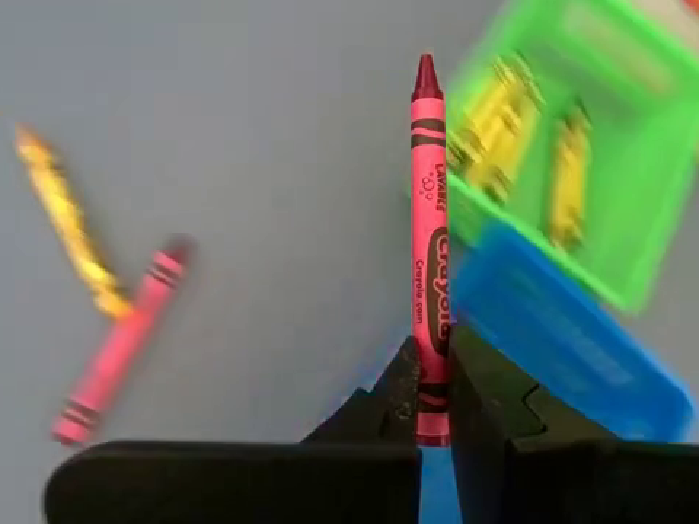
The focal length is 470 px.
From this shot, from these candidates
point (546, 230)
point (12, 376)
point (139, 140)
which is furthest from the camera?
point (546, 230)

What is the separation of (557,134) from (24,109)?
272mm

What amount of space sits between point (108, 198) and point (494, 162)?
0.619 feet

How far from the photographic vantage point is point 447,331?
0.096 m

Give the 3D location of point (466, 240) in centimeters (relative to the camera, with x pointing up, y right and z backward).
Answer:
(1.0, 5.7, -22.6)

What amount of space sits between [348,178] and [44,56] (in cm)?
15.0

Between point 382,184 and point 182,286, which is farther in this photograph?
point 382,184

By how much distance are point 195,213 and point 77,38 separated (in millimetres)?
102

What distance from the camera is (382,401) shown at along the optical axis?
0.068 m

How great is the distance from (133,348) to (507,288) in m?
0.158

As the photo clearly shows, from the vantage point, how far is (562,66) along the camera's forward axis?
0.890ft

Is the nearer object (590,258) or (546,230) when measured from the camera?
(590,258)

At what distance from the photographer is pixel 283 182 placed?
22.9 centimetres

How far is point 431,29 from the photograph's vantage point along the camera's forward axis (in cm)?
27.5

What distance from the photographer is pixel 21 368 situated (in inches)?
7.30

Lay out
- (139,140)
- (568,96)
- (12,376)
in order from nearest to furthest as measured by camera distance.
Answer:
(12,376)
(139,140)
(568,96)

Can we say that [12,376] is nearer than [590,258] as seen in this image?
Yes

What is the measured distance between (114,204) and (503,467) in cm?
20.2

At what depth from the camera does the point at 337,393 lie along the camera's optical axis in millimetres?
209

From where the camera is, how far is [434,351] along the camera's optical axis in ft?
0.297

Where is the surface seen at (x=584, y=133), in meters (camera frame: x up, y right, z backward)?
(0.076, 0.138, -0.270)

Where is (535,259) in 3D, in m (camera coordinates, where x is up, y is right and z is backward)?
(0.001, 0.074, -0.184)

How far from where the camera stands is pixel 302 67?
0.816 feet
